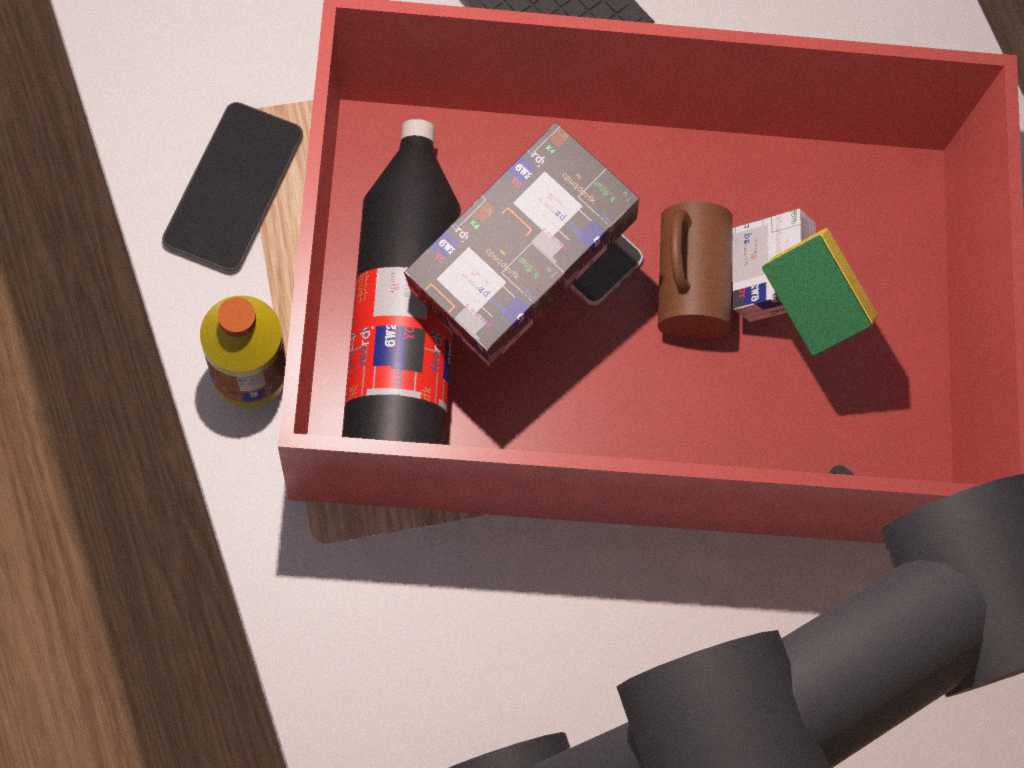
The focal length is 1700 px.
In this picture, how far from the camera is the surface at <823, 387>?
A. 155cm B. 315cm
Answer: A. 155cm
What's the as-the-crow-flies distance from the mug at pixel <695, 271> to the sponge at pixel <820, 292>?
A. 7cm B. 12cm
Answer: B. 12cm
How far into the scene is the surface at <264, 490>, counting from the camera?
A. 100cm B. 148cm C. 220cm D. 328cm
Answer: B. 148cm
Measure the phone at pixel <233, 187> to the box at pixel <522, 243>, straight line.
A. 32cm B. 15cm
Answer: A. 32cm
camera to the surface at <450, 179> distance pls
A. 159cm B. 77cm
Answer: A. 159cm
